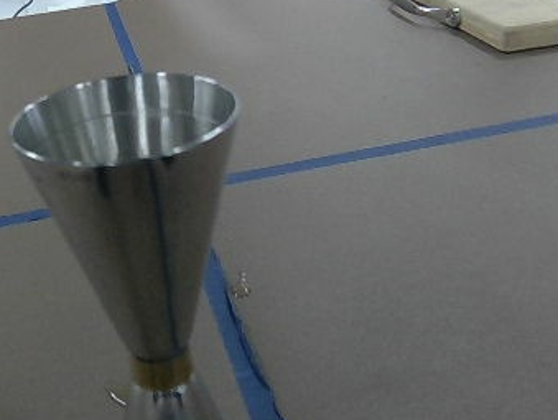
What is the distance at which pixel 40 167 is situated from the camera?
138 mm

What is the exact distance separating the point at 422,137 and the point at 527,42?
14.5 centimetres

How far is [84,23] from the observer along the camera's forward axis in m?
0.655

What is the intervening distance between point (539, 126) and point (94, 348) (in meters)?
0.262

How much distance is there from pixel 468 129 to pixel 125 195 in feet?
1.008

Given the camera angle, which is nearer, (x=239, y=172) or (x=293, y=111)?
(x=239, y=172)

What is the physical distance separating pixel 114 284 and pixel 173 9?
544 mm

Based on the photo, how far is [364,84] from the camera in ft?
1.574

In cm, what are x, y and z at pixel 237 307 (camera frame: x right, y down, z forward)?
(-1.6, 3.7, 29.2)

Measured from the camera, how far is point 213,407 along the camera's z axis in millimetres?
195

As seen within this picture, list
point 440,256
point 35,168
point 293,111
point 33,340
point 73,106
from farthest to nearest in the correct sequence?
point 293,111 > point 440,256 > point 33,340 > point 73,106 > point 35,168

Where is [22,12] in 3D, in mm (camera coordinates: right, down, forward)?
(-396, -306, 1133)

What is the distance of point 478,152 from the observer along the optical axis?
1.289 feet

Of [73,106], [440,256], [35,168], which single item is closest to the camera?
[35,168]

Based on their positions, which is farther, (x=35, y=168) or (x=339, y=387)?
(x=339, y=387)

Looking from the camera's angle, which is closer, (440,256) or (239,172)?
(440,256)

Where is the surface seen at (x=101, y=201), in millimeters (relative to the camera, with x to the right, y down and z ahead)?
(-33, -1, 140)

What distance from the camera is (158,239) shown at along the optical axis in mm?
149

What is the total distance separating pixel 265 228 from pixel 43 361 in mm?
114

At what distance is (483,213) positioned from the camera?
13.43 inches

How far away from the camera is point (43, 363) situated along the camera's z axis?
0.882 ft

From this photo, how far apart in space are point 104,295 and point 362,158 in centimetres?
24.8

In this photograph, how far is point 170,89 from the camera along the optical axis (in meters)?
0.169
